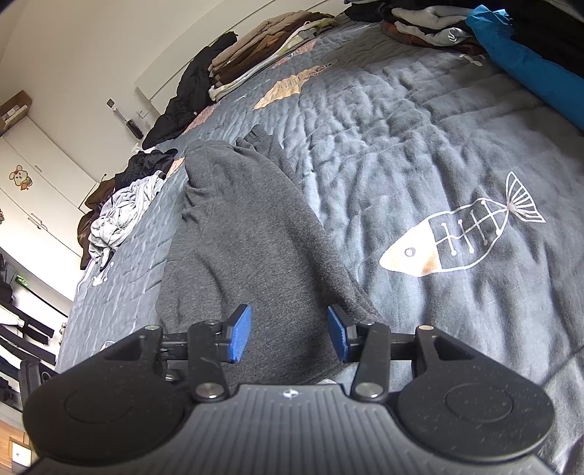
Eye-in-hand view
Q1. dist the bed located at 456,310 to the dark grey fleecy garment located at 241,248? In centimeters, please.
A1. I get 20.9 cm.

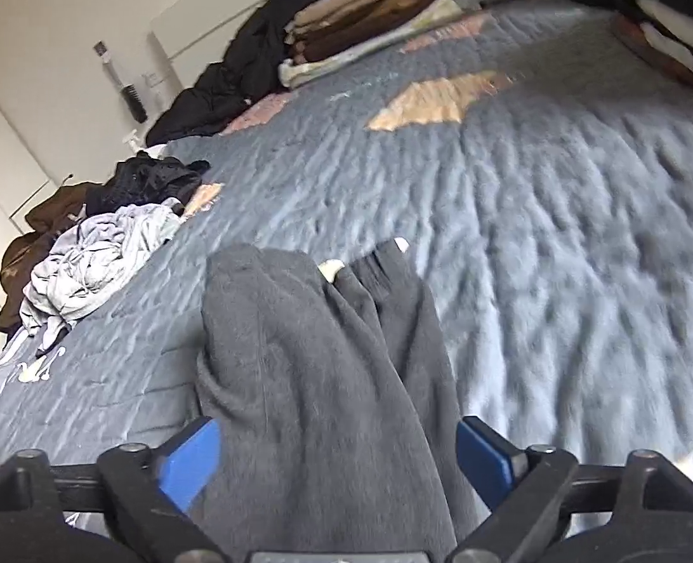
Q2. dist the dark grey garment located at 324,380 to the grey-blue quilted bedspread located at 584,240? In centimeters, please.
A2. I get 20.6 cm.

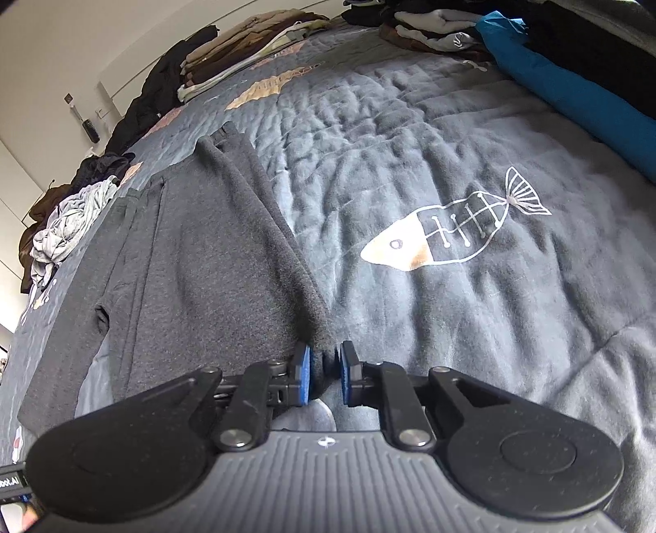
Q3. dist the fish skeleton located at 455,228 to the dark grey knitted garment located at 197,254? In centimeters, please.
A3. I get 22.1 cm.

